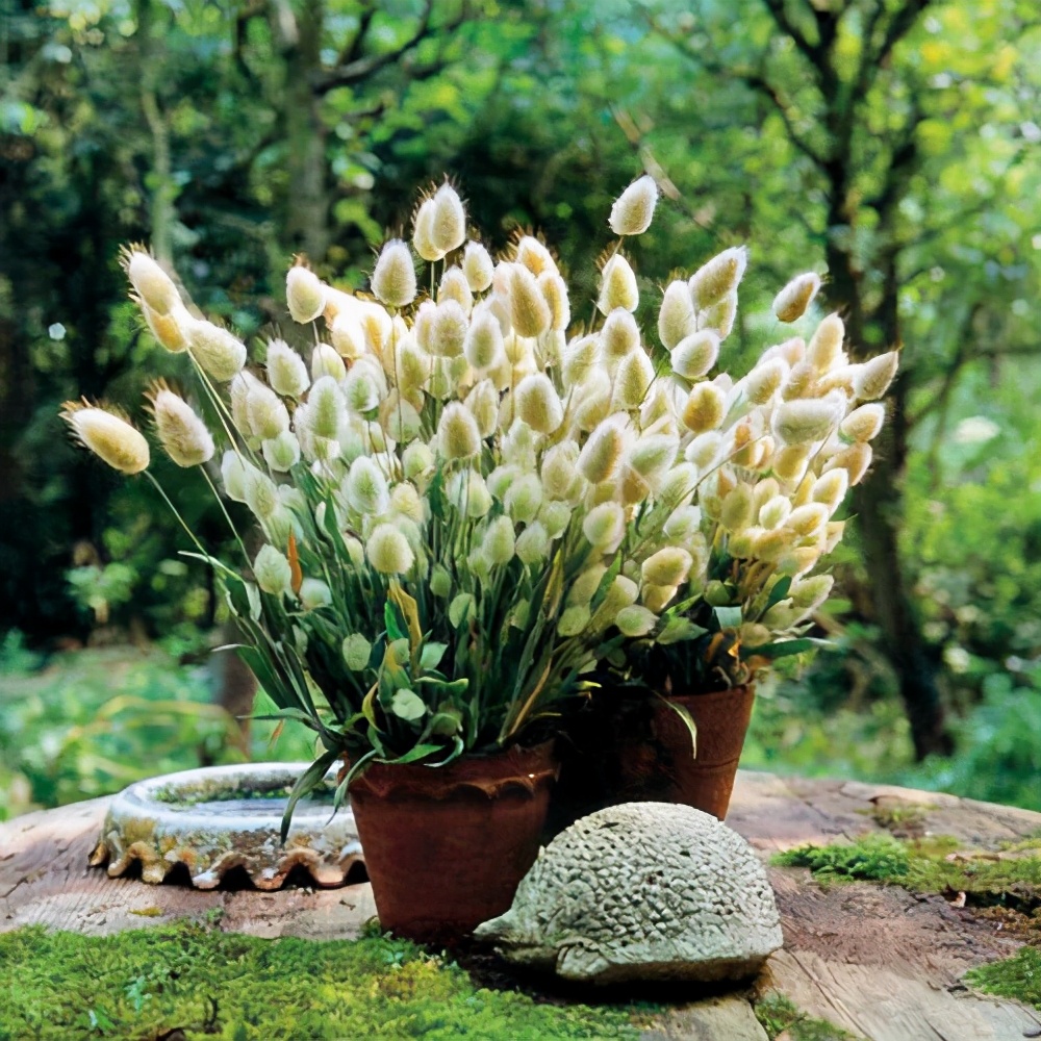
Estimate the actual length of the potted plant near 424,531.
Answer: I'd say 45.6 centimeters.
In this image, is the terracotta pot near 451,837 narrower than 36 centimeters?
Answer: Yep
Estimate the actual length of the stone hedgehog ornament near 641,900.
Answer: Around 17.4 centimeters long.
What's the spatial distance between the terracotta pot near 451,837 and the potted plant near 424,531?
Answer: Around 19.4 centimeters, point to point.
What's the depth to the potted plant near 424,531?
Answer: Approximately 112.7 centimeters.
